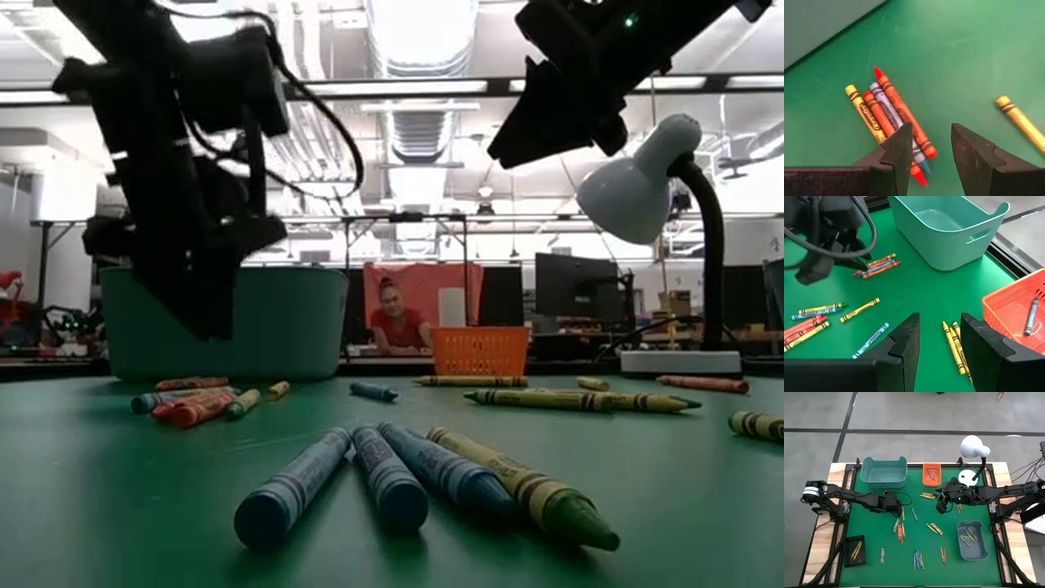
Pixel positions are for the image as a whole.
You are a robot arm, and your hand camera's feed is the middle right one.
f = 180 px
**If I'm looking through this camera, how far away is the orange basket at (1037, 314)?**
About 12.4 inches.

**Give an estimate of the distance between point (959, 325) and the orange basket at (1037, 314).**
About 5.9 inches.

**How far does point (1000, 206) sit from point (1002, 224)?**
About 74.9 inches.

